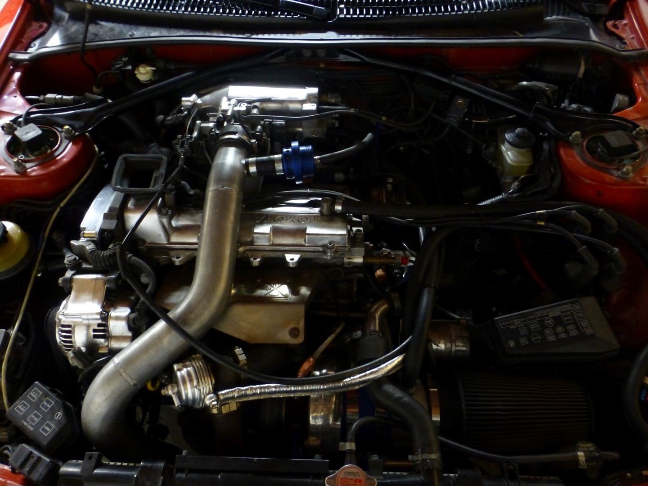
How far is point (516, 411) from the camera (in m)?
0.719
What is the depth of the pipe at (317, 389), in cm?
73.3
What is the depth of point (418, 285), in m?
0.714
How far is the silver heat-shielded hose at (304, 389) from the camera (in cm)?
73.3
